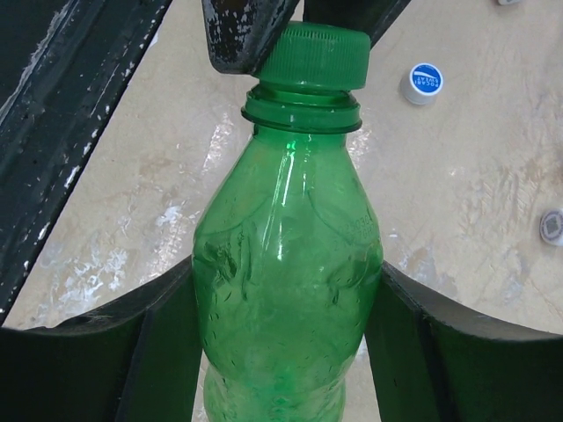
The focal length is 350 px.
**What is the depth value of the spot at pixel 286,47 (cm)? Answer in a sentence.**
The spot at pixel 286,47 sits about 7.7cm away.

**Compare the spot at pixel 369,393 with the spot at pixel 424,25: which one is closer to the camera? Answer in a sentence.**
The spot at pixel 369,393 is closer to the camera.

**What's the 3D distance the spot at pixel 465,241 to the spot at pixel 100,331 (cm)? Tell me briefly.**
About 27.7cm, straight-line.

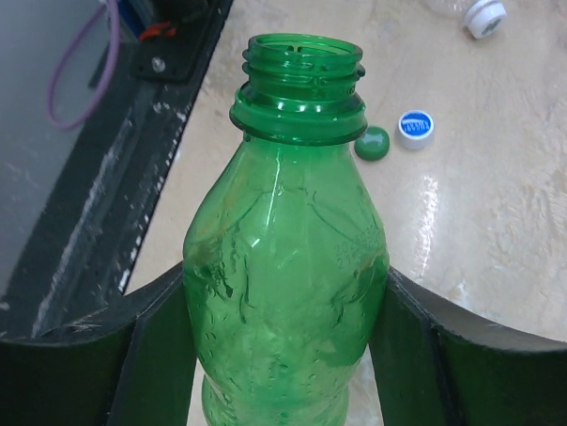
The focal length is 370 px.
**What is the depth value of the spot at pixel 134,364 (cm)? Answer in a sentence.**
The spot at pixel 134,364 sits about 7.8cm away.

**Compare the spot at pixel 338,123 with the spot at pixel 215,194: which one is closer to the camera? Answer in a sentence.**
The spot at pixel 338,123 is closer to the camera.

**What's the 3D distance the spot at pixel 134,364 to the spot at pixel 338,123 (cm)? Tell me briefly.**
About 6.7cm, straight-line.

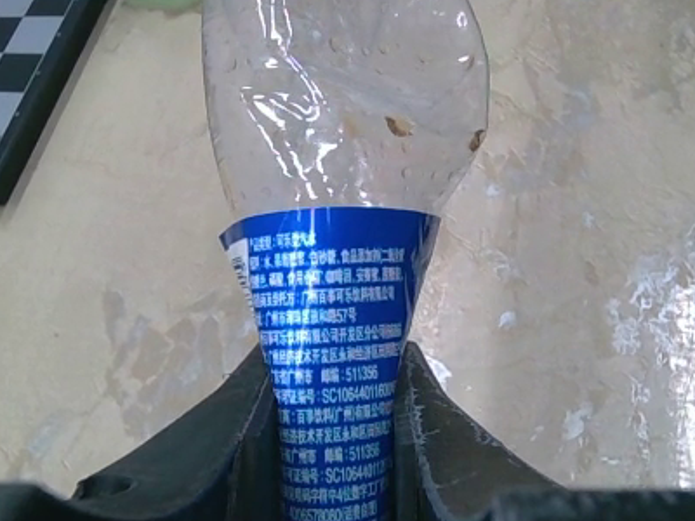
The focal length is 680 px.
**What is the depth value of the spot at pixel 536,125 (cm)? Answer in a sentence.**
The spot at pixel 536,125 sits about 38.5cm away.

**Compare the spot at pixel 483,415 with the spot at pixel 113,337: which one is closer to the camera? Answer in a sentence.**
The spot at pixel 483,415 is closer to the camera.

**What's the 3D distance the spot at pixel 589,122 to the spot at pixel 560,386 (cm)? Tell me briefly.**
About 15.6cm, straight-line.

